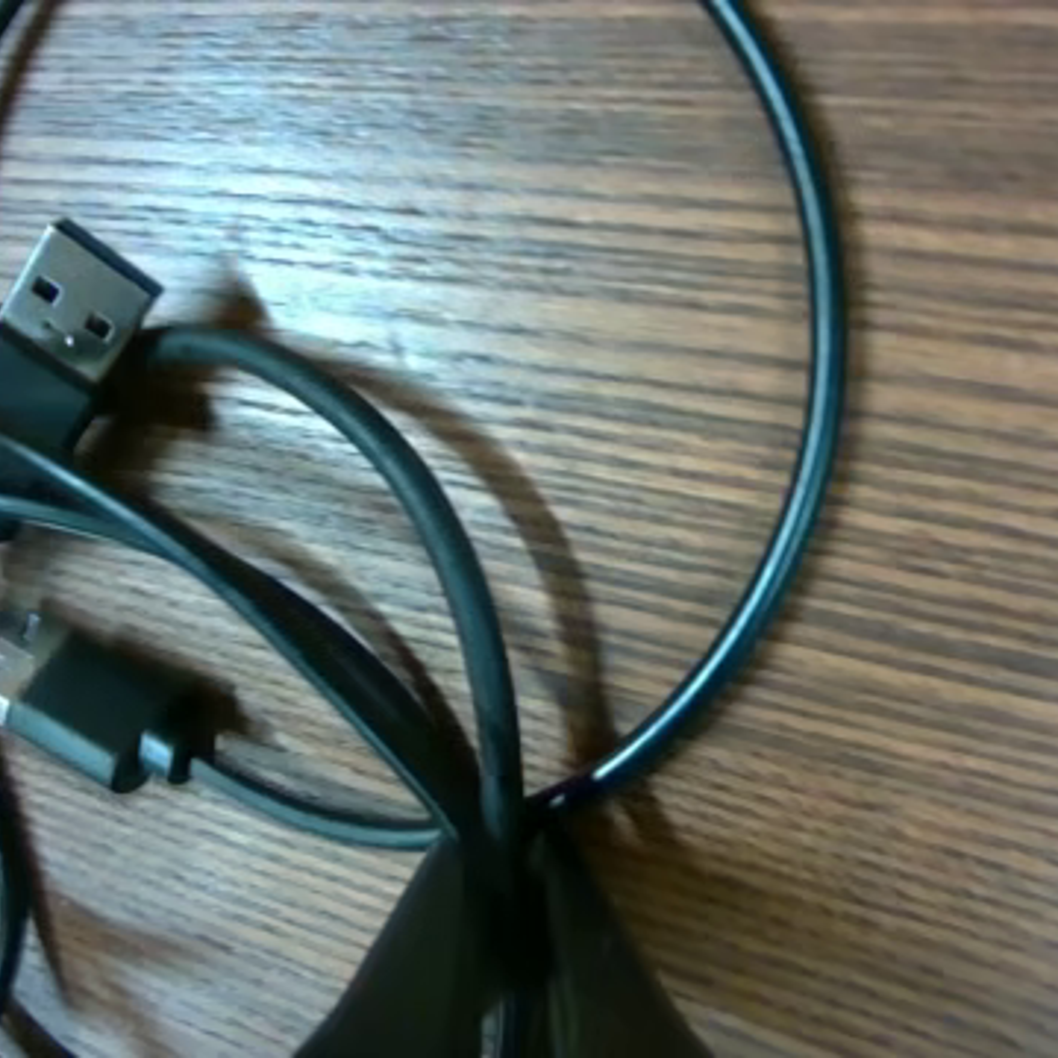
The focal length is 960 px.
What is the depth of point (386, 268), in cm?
10.1
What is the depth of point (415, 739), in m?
0.097
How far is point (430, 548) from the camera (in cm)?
9.2
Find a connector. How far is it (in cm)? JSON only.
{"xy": [60, 689], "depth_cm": 10.8}
